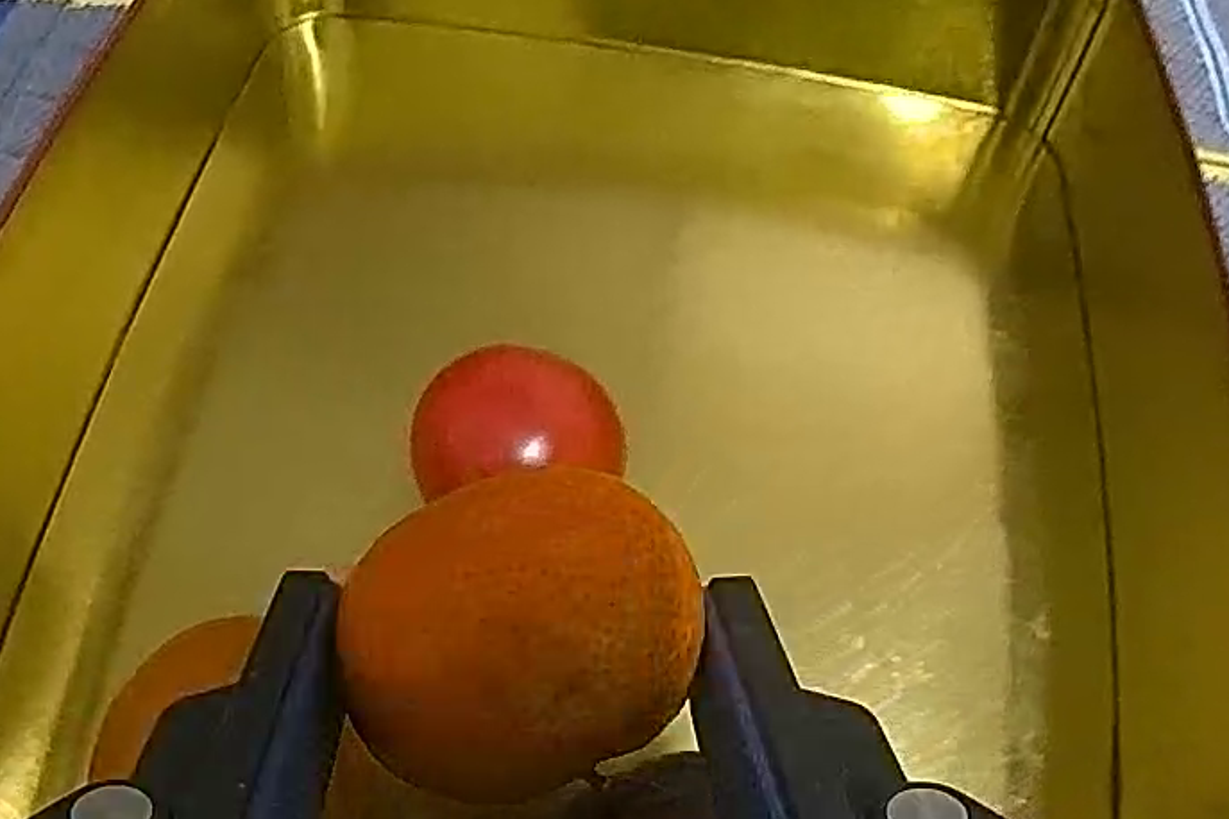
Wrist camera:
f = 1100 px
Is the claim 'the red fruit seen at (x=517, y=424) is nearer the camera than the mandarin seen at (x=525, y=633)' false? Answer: Yes
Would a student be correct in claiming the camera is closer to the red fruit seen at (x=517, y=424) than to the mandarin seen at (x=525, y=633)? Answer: No
